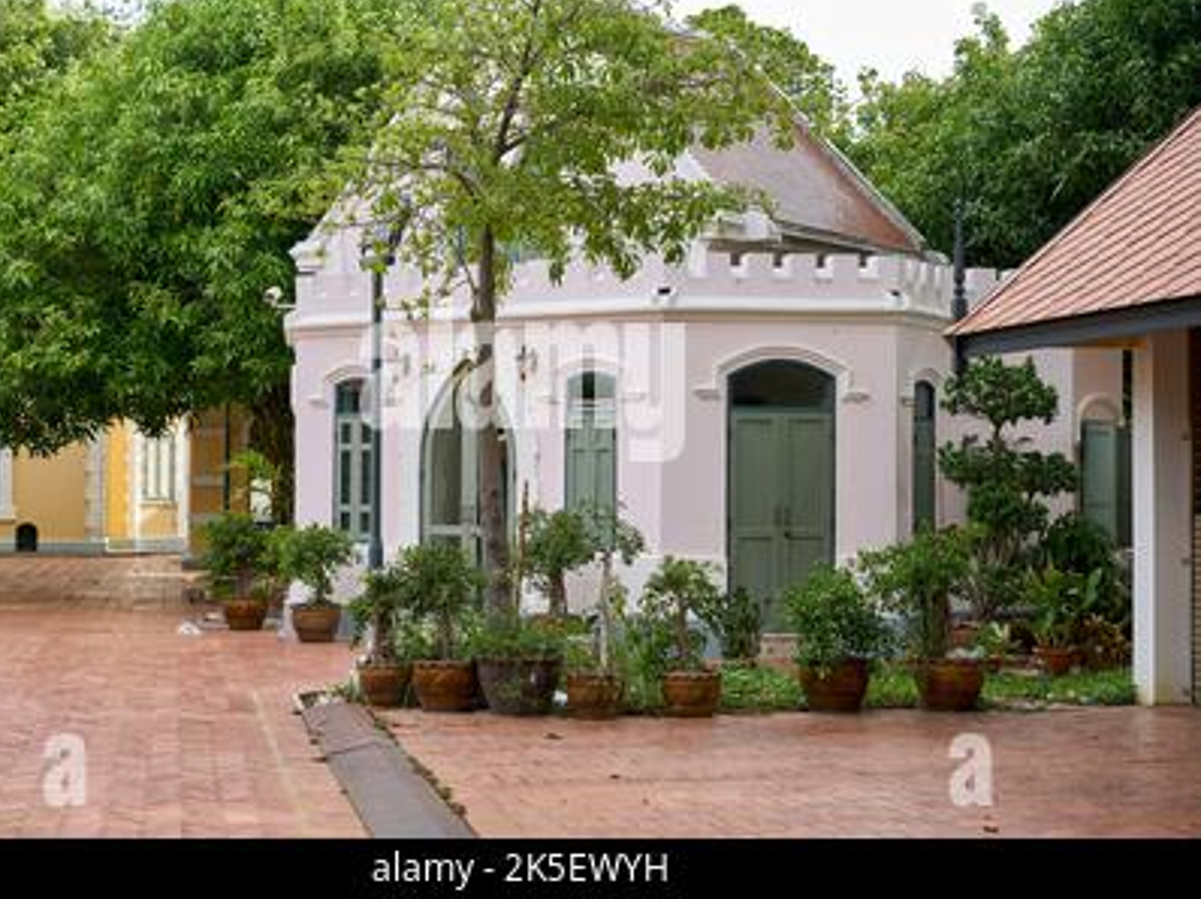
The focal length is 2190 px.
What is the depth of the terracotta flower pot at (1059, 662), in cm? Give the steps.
Opposite edges: (1038, 660), (1076, 660)
Real size ≈ 30.0 cm
Apparent size = 1076 - 1038 = 38 px
Distance = focal length * real size / apparent size = 2190 * 30.0 / 38 = 1728.9 cm
